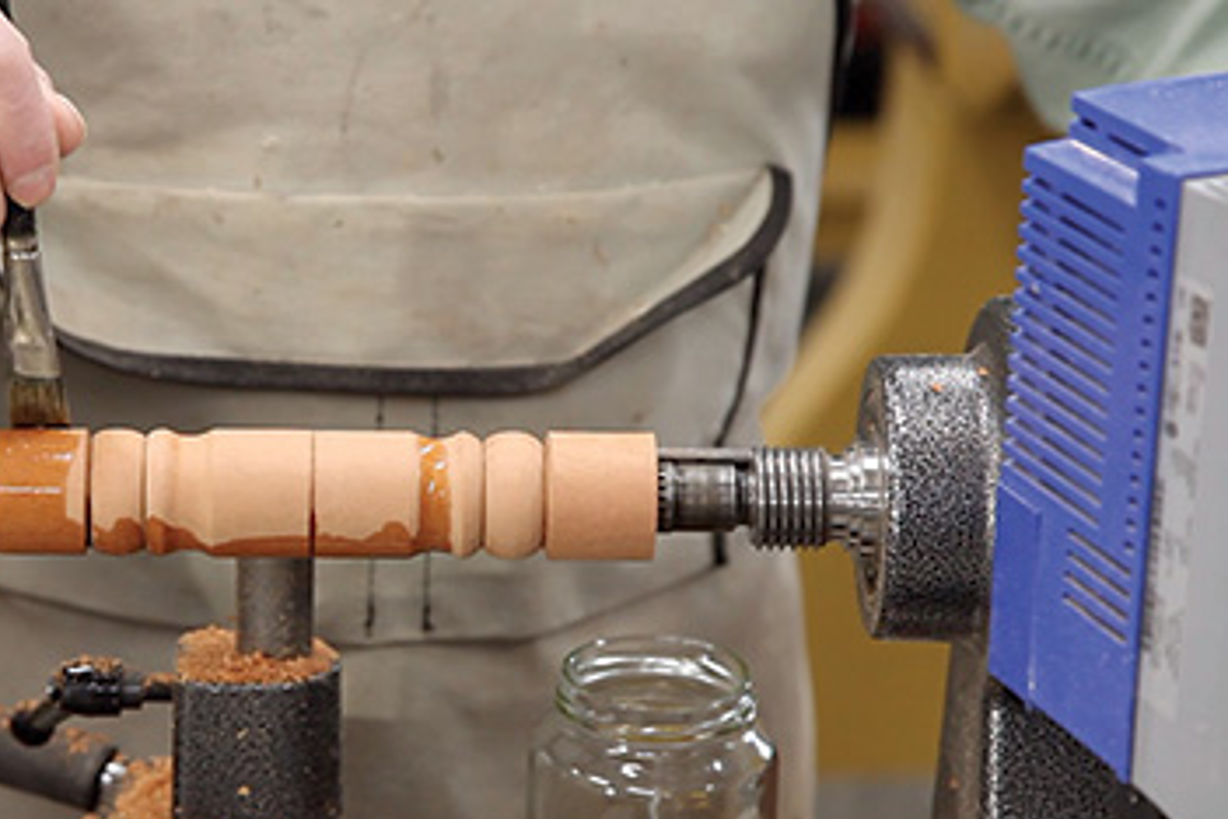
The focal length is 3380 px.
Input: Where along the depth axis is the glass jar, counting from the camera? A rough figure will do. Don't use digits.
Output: Ninety-one centimetres
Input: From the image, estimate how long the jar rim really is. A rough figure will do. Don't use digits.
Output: Five centimetres
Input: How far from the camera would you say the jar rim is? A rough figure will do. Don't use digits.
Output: Ninety-one centimetres
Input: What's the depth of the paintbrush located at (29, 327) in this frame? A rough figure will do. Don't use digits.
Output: Eighty-four centimetres
